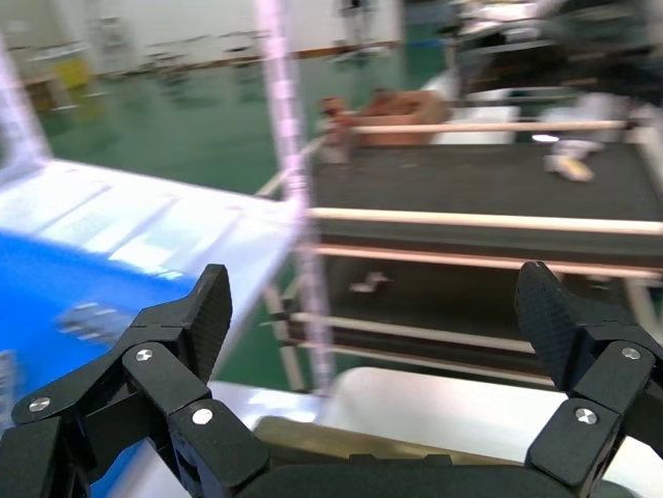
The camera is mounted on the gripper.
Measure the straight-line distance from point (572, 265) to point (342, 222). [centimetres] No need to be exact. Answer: about 62 centimetres
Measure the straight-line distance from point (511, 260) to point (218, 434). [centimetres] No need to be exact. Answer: about 118 centimetres
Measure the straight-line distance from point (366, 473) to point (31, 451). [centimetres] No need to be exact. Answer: about 6 centimetres
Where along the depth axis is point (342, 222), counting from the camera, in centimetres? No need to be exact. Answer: about 131 centimetres
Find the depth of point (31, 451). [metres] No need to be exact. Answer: about 0.08 metres
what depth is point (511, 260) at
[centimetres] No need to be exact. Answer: about 116 centimetres
